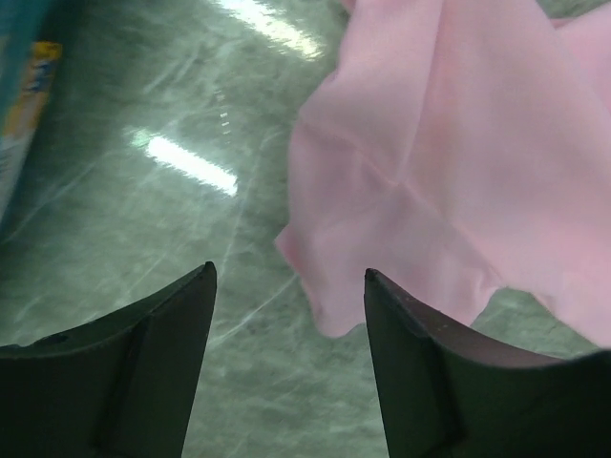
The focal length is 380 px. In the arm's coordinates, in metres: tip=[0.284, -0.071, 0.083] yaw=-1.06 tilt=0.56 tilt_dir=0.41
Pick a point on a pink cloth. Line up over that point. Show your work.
Pink cloth: pixel (451, 157)
Spot straight below the gripper: (287, 221)
Error right in the image ≈ 0.090 m
Error up in the image ≈ 0.038 m
Image right, in the arm's axes = (cos(yaw), sin(yaw)) = (cos(-1.06), sin(-1.06)) = (0.489, -0.872)
Image up, in the arm's axes = (-sin(yaw), cos(yaw)) = (0.872, 0.489)
Move = error right * image right + error up * image up = 0.090 * (0.489, -0.872) + 0.038 * (0.872, 0.489) = (0.077, -0.060) m
Target = tip + move = (0.284, -0.071) + (0.077, -0.060) = (0.361, -0.131) m
Distance to move = sqrt(0.077^2 + (-0.060)^2) = 0.098 m
Lined up before the move (within 0.02 m)? 0.098 >= 0.02, so no
